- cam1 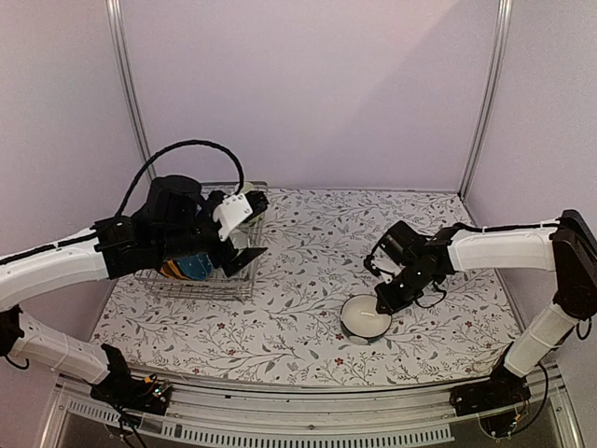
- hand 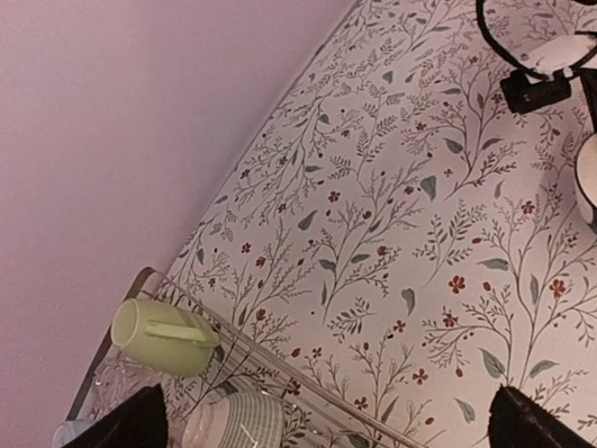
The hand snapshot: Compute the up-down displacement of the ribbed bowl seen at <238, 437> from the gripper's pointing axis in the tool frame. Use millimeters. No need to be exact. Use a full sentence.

According to the wrist camera, the ribbed bowl seen at <238, 437> sits relative to the claw's center line at 177 millimetres down.

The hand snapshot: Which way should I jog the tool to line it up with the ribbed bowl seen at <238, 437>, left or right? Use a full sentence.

Aligning the TCP with the ribbed bowl seen at <238, 437> requires a shift to the left.

